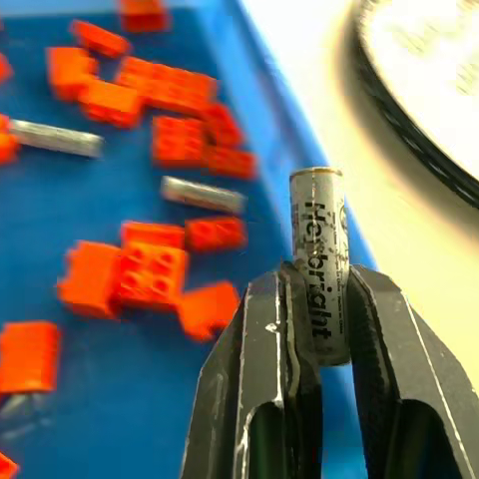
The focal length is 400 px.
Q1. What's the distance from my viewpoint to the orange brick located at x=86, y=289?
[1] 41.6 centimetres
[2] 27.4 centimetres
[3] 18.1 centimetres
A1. 3

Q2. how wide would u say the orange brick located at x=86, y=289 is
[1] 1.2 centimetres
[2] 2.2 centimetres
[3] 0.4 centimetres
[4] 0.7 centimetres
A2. 2

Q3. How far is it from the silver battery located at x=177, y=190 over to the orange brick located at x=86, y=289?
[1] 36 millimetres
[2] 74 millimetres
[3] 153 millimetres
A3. 2

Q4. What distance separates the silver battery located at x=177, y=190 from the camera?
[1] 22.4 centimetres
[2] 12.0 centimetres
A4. 1

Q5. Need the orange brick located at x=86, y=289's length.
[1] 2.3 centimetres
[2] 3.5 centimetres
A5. 2

